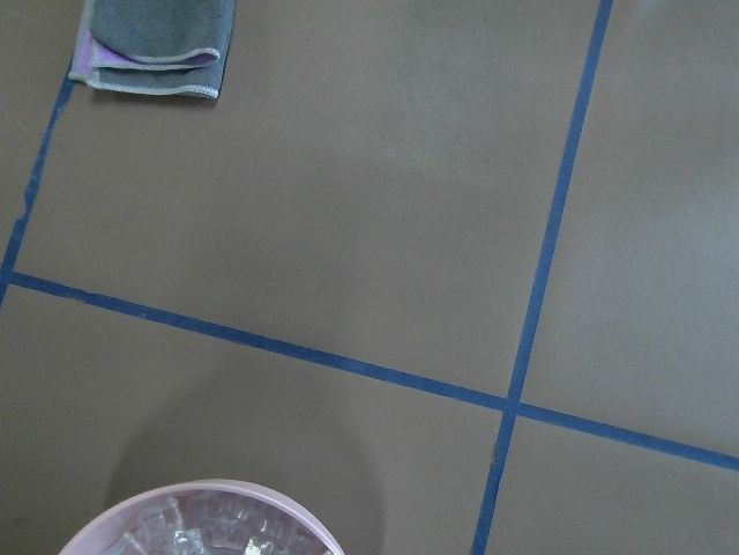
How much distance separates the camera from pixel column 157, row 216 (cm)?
roughly 41.8 cm
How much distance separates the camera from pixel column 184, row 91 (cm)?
roughly 41.4 cm
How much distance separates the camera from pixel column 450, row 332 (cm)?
roughly 41.1 cm
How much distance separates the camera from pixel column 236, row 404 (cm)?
roughly 40.4 cm
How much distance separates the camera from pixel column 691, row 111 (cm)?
roughly 43.0 cm
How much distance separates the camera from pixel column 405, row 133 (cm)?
roughly 42.6 cm
